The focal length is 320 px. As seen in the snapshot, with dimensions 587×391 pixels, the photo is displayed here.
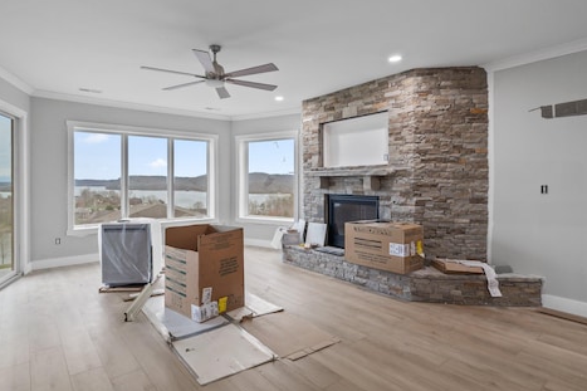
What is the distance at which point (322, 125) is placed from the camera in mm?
5292

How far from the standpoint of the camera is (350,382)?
7.34ft

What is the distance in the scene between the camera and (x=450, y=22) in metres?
2.81

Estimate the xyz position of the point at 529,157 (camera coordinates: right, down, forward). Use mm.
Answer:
(2636, -437, 3770)

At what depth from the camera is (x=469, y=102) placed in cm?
399

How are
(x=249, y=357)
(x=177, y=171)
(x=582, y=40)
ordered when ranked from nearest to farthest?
1. (x=249, y=357)
2. (x=582, y=40)
3. (x=177, y=171)

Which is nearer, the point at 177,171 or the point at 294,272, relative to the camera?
the point at 294,272

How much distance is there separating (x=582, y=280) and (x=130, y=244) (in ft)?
16.4

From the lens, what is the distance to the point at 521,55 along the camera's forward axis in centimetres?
369

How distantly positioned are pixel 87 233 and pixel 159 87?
2691 mm

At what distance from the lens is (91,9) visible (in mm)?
2323

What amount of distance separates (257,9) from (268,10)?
0.09 metres

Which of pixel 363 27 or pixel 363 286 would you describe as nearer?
pixel 363 27

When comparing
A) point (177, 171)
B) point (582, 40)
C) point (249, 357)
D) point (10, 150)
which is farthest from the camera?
point (177, 171)

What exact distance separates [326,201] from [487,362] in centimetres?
310

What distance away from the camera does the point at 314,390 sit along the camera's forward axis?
2.14 m

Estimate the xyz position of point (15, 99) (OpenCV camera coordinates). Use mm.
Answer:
(-3773, -1296, 3934)

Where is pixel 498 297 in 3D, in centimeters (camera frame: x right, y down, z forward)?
(221, 110, 370)

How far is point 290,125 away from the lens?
6.07m

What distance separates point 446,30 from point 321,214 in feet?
10.2

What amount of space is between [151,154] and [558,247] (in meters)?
6.06

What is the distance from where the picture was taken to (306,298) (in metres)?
3.78

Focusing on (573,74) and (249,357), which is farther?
(573,74)
